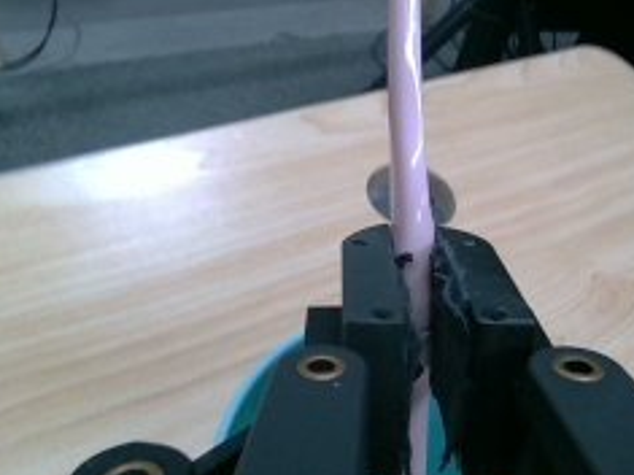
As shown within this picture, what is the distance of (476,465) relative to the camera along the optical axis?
0.264ft

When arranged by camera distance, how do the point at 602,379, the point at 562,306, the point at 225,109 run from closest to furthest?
the point at 602,379 < the point at 562,306 < the point at 225,109

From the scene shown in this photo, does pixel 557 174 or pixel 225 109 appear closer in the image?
pixel 557 174

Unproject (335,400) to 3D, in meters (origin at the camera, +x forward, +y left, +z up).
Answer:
(0.067, -0.002, -0.019)

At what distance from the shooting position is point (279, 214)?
0.992 ft

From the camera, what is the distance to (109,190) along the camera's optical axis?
29.6cm

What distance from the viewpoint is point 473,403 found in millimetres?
78

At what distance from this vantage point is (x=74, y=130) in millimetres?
1265

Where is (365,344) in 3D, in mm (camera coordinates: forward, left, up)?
(78, -7, -14)

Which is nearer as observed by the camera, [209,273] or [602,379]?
[602,379]

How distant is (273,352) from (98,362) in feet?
0.23

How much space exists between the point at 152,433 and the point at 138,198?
0.12m

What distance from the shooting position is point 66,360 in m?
0.23

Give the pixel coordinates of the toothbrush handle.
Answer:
(406, 149)

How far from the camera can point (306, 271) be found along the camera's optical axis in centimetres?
28.1

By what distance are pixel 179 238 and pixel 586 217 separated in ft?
0.76

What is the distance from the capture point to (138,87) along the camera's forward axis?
1.39 metres

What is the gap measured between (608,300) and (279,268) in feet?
0.56
